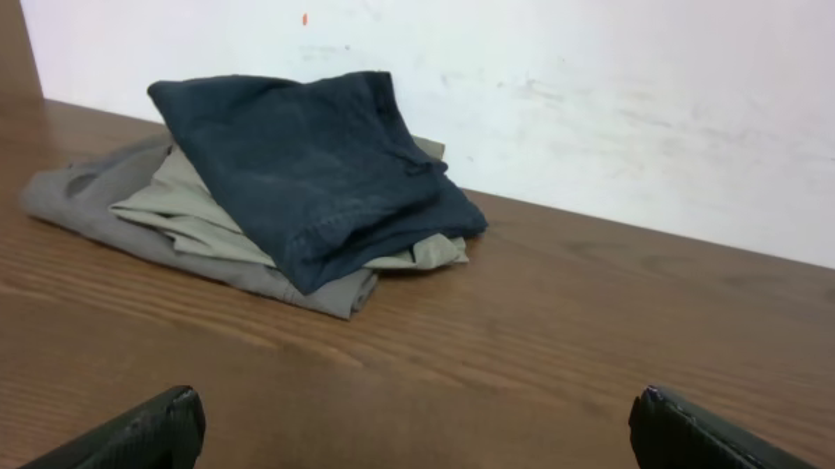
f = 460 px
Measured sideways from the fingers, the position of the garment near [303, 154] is one hundred thirteen millimetres left.
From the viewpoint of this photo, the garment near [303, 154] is four hundred thirty-four millimetres away.
